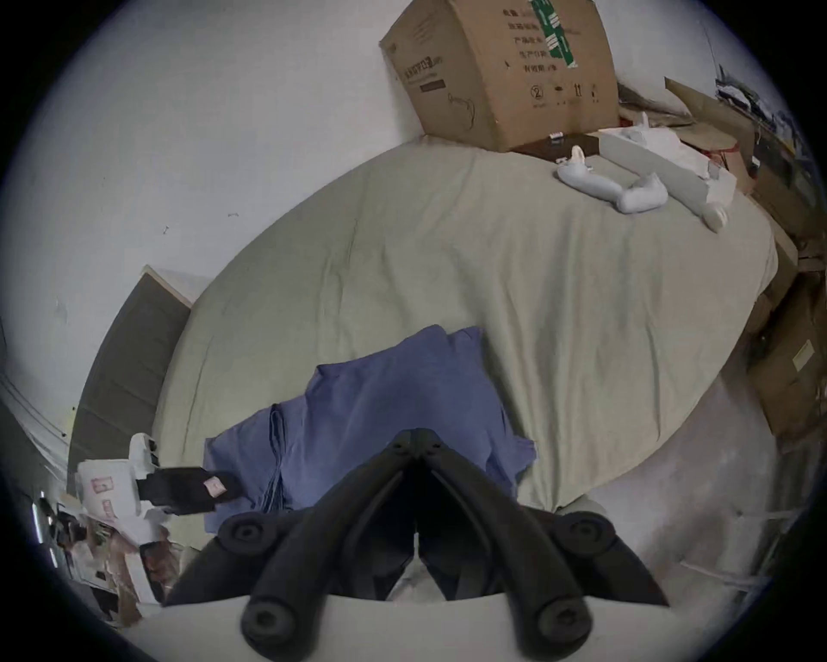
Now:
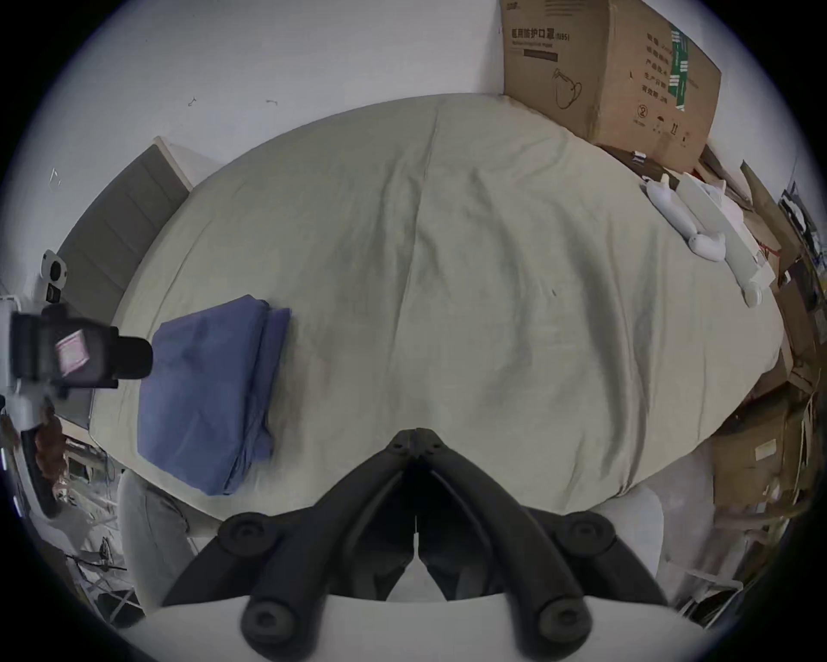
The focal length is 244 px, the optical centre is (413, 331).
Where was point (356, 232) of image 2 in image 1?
[303, 338]
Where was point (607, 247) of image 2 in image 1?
[504, 271]
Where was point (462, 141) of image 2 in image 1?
[379, 214]
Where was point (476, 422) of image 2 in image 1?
hidden
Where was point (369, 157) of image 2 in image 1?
[310, 259]
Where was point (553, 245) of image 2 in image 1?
[445, 298]
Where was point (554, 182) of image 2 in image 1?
[454, 224]
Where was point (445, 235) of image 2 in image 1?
[359, 324]
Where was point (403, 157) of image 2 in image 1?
[333, 252]
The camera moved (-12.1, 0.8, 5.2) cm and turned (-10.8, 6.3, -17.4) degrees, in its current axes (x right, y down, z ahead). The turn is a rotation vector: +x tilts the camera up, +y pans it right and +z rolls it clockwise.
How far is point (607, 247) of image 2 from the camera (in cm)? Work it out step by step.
Same point in image 1: (504, 271)
Lens distortion: too large to triangulate
Depth ≈ 21.0 cm
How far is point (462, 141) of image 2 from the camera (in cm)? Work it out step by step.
Same point in image 1: (379, 214)
Lens distortion: too large to triangulate
Depth ≈ 35.8 cm
